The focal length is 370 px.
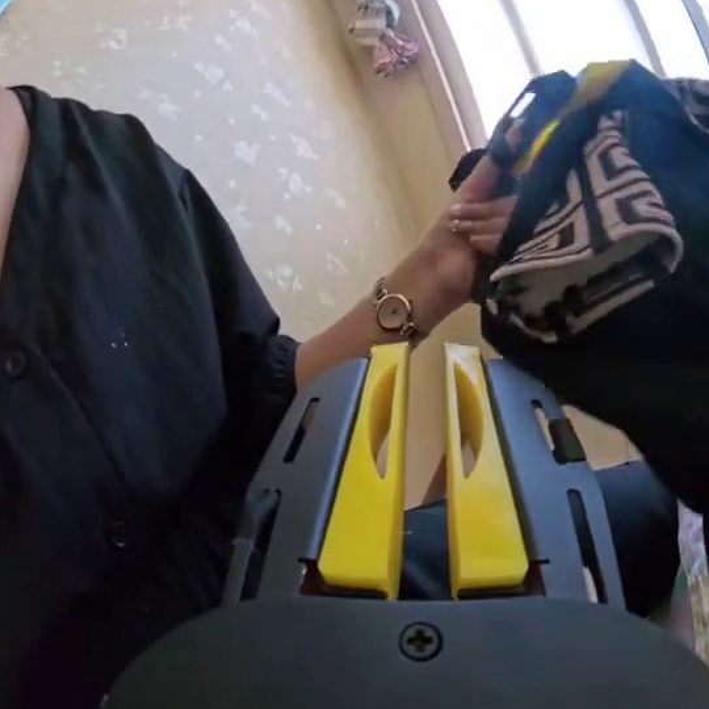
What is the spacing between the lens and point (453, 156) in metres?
1.842

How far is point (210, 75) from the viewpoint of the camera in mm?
973

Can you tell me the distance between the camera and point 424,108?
1.790 m

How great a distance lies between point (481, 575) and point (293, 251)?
4.143 feet

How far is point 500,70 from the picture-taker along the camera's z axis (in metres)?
1.686

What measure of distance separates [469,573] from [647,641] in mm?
33

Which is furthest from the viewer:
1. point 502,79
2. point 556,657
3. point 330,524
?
point 502,79

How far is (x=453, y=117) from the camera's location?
1.759 m

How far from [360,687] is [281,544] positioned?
32mm

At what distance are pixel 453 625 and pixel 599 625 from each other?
0.023 m

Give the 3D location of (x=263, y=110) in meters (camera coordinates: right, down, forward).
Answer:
(-0.359, -0.863, 1.165)

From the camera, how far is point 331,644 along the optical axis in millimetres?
45

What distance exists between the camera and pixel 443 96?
5.647 ft

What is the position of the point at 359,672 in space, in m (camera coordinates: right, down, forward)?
(-0.001, 0.044, 0.041)

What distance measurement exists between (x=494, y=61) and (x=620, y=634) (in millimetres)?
2530

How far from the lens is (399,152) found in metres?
1.959

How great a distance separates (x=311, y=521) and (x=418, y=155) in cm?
222.7

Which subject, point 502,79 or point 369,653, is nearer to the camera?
point 369,653

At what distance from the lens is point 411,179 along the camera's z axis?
200.2 centimetres

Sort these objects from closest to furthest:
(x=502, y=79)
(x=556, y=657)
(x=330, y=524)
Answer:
(x=556, y=657)
(x=330, y=524)
(x=502, y=79)

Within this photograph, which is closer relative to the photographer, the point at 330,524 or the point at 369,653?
the point at 369,653

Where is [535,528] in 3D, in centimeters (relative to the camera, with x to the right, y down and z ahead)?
(3.3, 3.4, 6.0)
